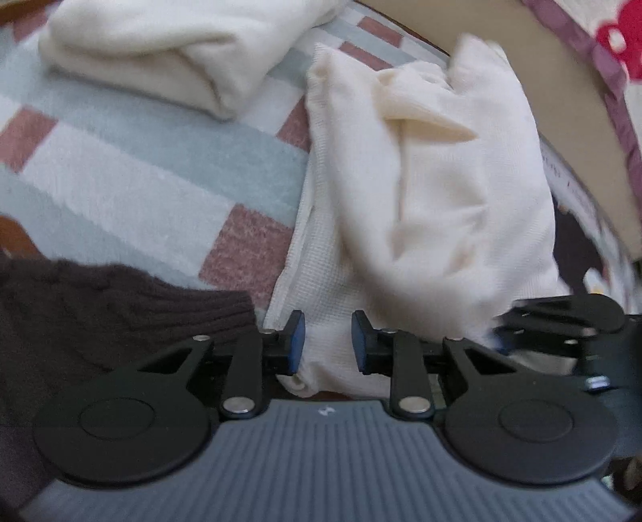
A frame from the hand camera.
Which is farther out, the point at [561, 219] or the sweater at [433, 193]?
point at [561, 219]
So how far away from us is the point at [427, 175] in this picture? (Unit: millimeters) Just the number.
218
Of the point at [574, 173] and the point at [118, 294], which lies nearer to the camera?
point at [118, 294]
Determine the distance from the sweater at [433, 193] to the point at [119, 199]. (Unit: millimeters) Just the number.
228
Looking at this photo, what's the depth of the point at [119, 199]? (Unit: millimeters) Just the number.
169
